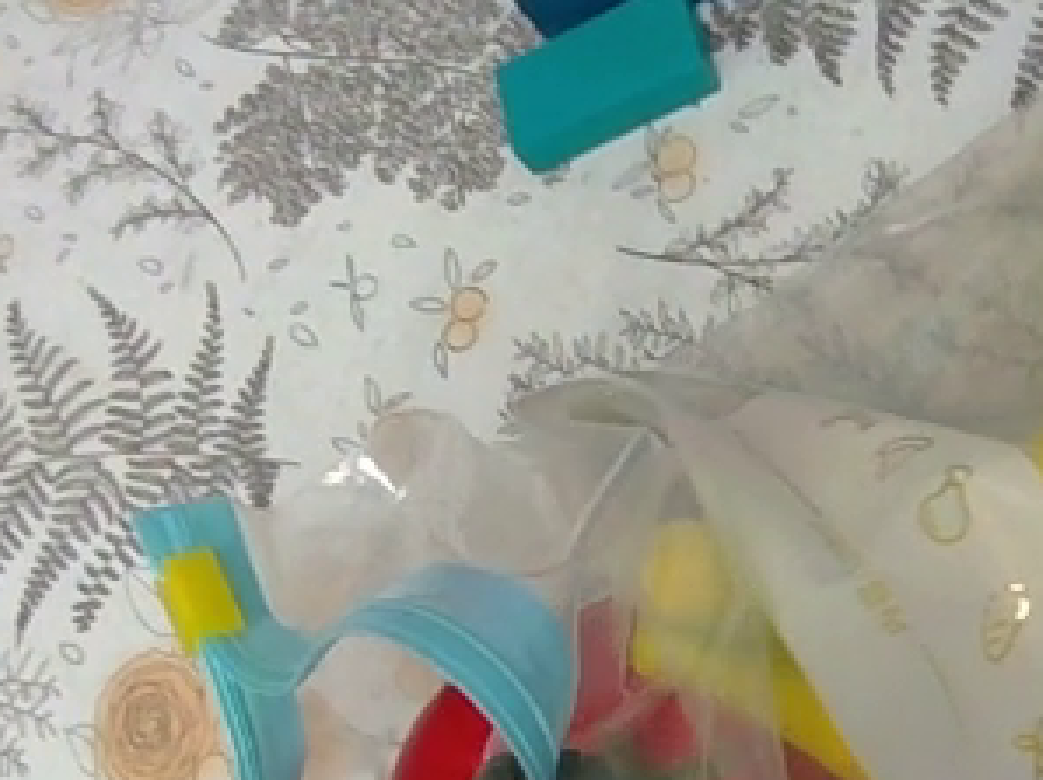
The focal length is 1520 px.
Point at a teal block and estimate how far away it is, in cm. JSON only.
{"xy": [610, 78], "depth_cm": 35.1}
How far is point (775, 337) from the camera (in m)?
0.332
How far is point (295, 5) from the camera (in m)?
0.414
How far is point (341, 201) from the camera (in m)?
0.395
